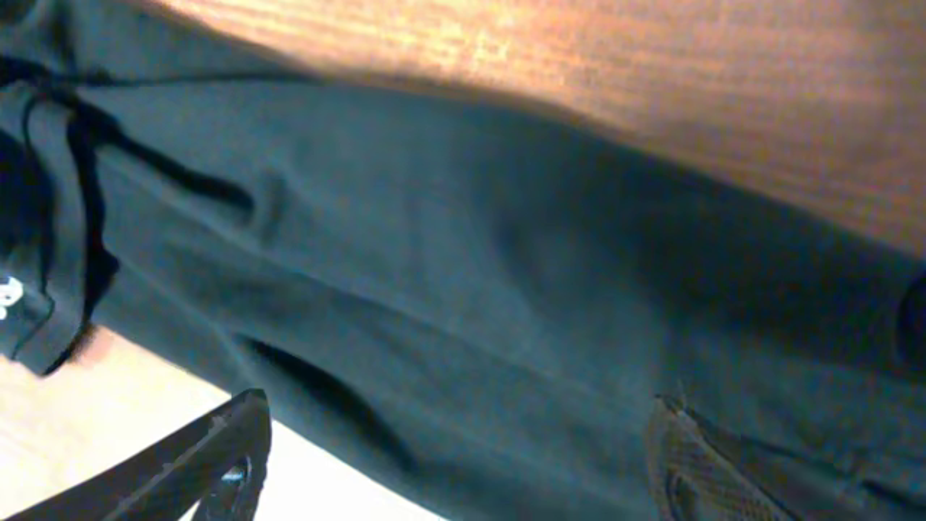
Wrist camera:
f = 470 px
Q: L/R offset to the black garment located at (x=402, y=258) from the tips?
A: I'd say 23 mm left.
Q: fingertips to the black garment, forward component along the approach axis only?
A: About 97 mm.
